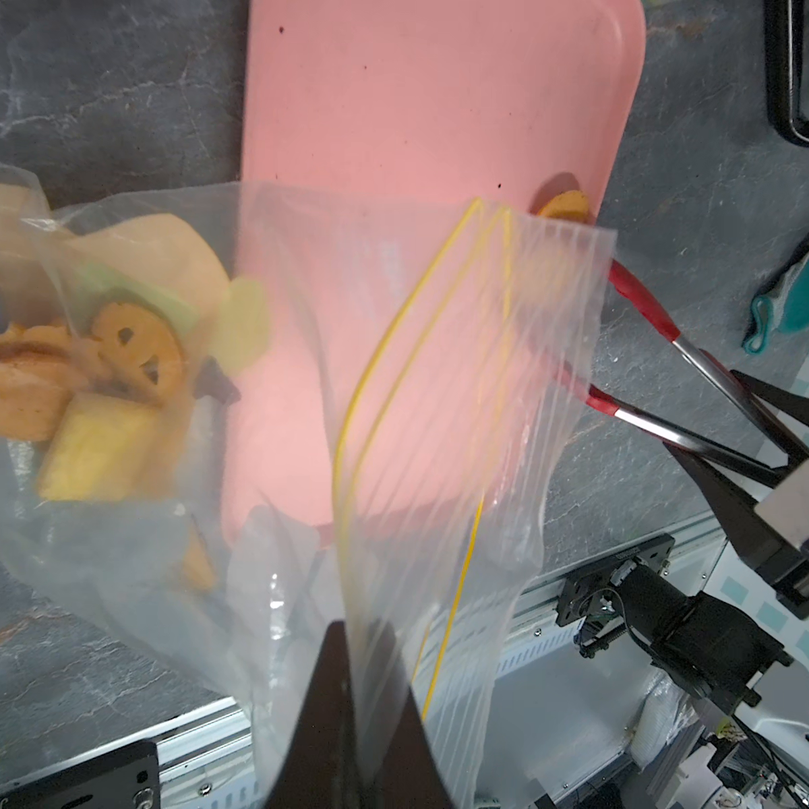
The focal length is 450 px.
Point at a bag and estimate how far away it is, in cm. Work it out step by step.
Location: (272, 414)
Opposite edges: (226, 693), (269, 184)
Size in pixels = √((269 - 226)² + (693 - 184)²) = 511 px
True size ≈ 28.0 cm
Depth = focal length × true size / size in pixels = 450 × 28.0 / 511 = 24.7 cm
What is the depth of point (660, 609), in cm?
48.0
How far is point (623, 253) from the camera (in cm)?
32.9
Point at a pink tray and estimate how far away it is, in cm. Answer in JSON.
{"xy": [429, 99], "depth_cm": 21.3}
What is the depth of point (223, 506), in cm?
23.6
